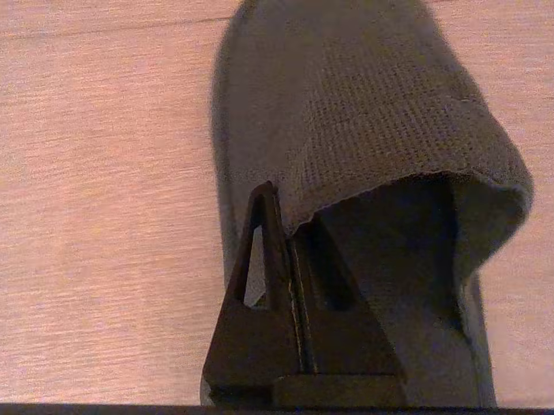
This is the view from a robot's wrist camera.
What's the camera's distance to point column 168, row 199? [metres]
Point column 168, row 199 sits about 0.189 metres away.
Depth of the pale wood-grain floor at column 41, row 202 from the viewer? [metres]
Approximately 0.183 metres.
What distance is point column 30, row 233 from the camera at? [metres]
That's 0.180 metres.
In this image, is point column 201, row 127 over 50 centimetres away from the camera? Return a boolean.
False
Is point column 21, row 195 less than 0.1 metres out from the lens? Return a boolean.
False
